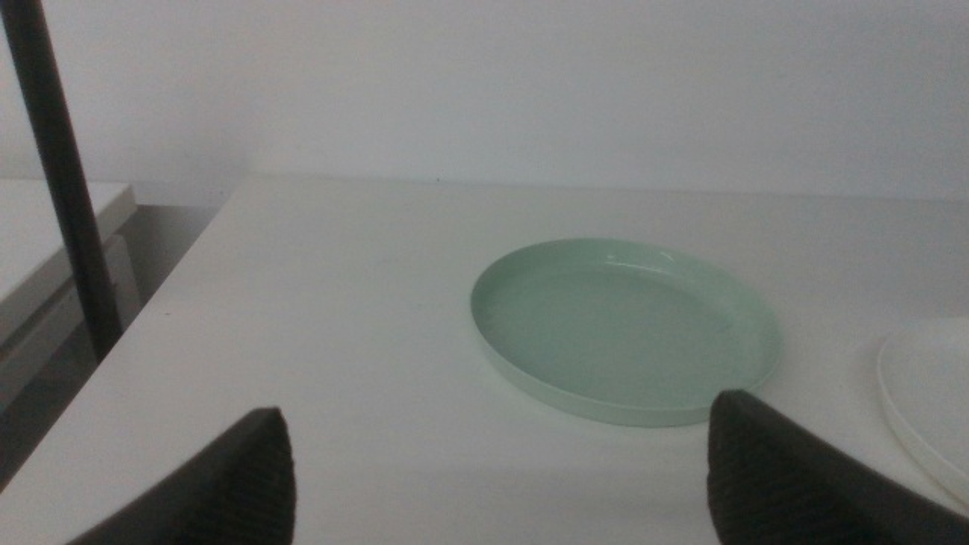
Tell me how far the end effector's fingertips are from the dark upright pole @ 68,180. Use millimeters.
353 millimeters

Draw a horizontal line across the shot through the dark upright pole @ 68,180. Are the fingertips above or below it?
below

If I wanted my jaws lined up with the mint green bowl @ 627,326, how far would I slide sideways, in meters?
right by 0.086 meters

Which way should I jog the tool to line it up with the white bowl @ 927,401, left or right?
right

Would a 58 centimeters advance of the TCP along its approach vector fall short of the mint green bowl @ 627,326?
no

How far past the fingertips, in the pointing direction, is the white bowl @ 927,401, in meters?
0.226 meters

